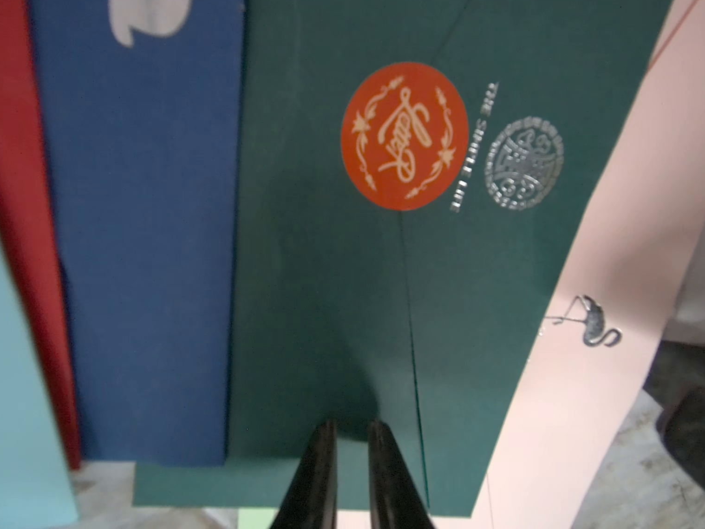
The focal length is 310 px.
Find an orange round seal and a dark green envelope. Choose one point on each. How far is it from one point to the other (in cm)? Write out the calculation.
Orange round seal: pixel (404, 127), depth ≈ 7.5 cm
Dark green envelope: pixel (346, 268), depth ≈ 8.1 cm
Difference in the image plane ≈ 3.5 cm
Depth difference = 8.1 - 7.5 = 0.6 cm
Straight-line distance = sqrt(difference in the image plane^2 + depth difference^2) = sqrt(3.5^2 + 0.6^2) = 3.6 cm
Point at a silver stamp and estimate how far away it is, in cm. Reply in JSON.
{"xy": [525, 158], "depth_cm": 8.1}
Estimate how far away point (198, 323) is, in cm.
7.8
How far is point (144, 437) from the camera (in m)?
0.084
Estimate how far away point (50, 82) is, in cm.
6.2
